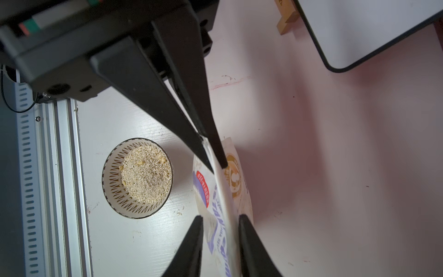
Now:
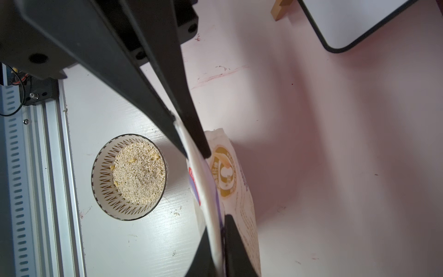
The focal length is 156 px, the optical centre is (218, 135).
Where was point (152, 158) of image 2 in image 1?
[159, 162]
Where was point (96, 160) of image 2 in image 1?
[107, 161]
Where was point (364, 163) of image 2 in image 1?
[357, 175]
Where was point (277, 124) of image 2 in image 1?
[278, 134]
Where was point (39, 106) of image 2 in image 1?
[51, 104]
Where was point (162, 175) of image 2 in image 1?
[168, 178]
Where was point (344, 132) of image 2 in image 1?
[340, 145]
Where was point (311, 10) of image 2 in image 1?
[315, 30]
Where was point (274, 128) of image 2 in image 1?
[275, 138]
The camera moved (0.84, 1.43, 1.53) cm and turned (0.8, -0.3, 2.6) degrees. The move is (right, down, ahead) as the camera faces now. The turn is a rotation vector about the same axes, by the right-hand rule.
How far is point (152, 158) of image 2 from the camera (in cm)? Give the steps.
Same point in image 1: (159, 162)
Lens distortion: small
Corrected for the turn = (159, 162) rotated by (-0.8, 0.3, -2.6) degrees = (161, 167)
Parallax in x = 161 - 152 = 9 px, too small to triangulate
Depth by eye ~ 23.3 cm
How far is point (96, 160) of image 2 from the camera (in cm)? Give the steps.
Same point in image 1: (107, 161)
Lens distortion: small
Corrected for the turn = (107, 161) rotated by (-0.8, 0.3, -2.6) degrees = (109, 168)
Parallax in x = 109 - 96 = 13 px
Pixels from centre = 109 - 218 = -109 px
Depth = (focal length * move right - pixels from centre * move ahead) / parallax = (156 * 0.84 - (-109) * 1.53) / 13 = (131.04 - (-166.77)) / 13 = 297.81 / 13 = 22.9 cm
